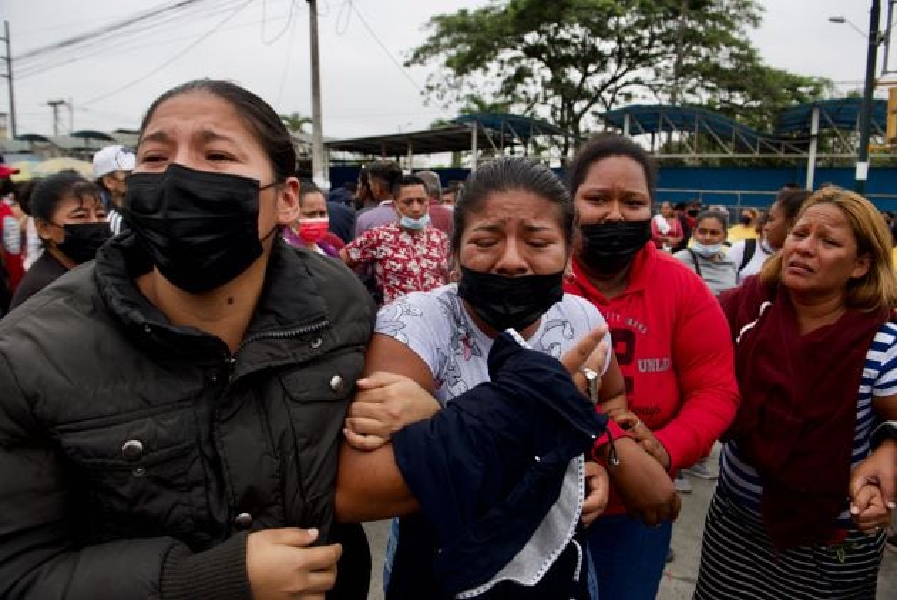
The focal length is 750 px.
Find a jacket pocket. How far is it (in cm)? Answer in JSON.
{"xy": [135, 469], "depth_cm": 92.5}
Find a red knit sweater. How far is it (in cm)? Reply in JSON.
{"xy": [669, 355], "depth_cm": 146.1}
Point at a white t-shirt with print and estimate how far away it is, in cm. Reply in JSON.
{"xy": [467, 341], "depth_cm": 122.5}
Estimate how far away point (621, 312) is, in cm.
147.1
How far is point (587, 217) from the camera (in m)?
1.498
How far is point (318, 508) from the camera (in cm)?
100.8
